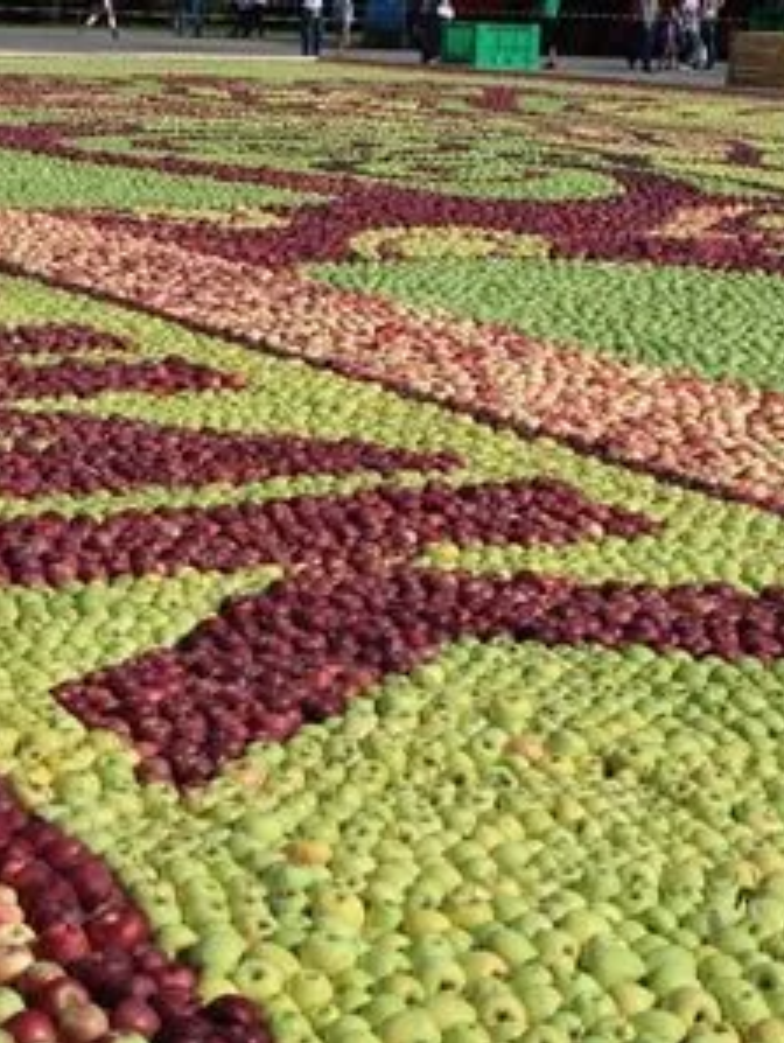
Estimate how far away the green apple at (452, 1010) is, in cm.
330.9
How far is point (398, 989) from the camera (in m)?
3.383
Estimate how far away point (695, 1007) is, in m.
3.373
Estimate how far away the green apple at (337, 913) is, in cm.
362.1
